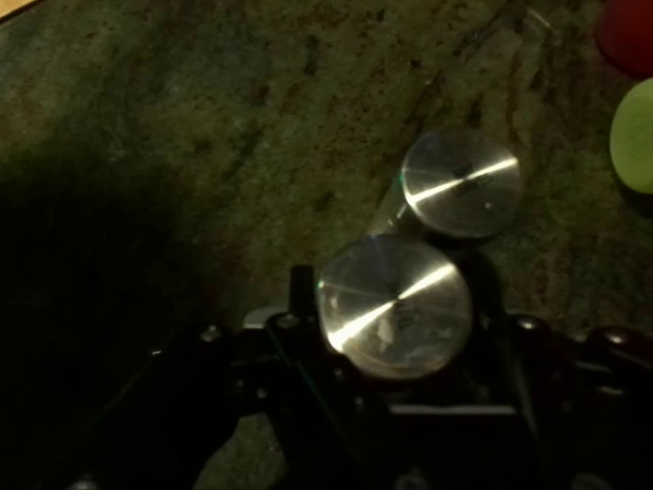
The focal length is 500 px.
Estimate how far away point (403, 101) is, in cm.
28.9
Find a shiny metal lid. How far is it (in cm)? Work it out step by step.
Pixel: (395, 308)
Endpoints: (340, 253), (448, 361)
Span in pixels = √((448 − 340)² + (361 − 253)²) = 153 px
True span ≈ 4.3 cm
Depth = focal length × true span ÷ span in pixels = 500 × 4.3 ÷ 153 = 14.1 cm
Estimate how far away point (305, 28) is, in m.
0.302
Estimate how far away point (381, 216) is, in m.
0.221
